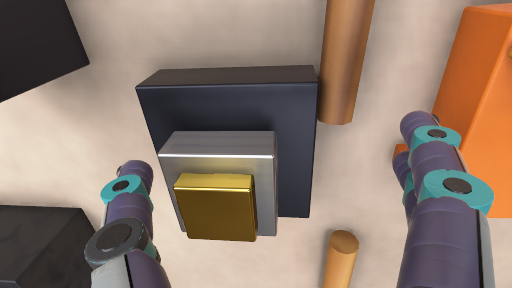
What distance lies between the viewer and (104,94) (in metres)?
0.218

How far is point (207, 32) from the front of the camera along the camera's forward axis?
0.598 feet

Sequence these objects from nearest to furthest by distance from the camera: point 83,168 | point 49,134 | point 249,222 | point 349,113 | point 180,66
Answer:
point 249,222, point 349,113, point 180,66, point 49,134, point 83,168

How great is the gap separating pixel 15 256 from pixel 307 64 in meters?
0.327

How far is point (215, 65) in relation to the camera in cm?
19.4

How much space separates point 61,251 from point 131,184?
10.10 inches

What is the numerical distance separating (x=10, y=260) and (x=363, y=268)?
1.234 feet

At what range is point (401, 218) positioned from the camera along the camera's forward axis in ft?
0.853

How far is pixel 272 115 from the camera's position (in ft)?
0.551

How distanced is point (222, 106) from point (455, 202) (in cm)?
13.4

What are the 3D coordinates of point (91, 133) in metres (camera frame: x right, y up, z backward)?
(-0.156, 0.010, -0.242)

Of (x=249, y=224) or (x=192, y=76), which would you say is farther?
(x=192, y=76)

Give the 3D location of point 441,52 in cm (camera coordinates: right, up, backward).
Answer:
(12.6, 6.2, -17.4)

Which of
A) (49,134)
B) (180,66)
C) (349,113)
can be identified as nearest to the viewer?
(349,113)

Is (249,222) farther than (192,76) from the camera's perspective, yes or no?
No

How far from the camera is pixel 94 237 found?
78 millimetres

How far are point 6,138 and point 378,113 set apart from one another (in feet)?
1.156

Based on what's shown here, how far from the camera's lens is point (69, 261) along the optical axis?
0.935 ft

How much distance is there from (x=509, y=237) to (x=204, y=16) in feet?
1.166

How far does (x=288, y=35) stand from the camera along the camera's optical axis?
178 millimetres

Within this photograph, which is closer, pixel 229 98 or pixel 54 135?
pixel 229 98

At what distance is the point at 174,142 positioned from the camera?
15.4cm

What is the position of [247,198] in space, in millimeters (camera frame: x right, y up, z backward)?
(-5, -29, -136)
